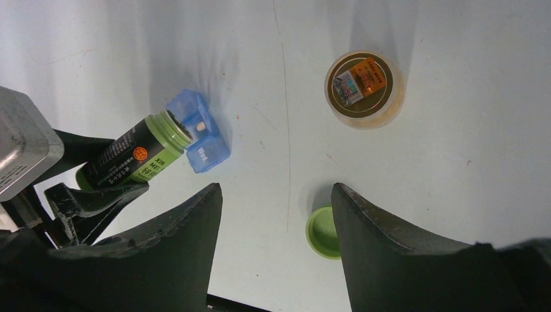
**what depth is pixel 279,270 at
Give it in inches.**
11.7 inches

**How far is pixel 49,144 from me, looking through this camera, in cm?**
12.3 centimetres

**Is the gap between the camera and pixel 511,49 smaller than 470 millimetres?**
yes

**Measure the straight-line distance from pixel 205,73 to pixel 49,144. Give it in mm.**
207 millimetres

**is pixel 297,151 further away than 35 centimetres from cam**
no

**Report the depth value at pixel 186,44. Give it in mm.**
317 millimetres

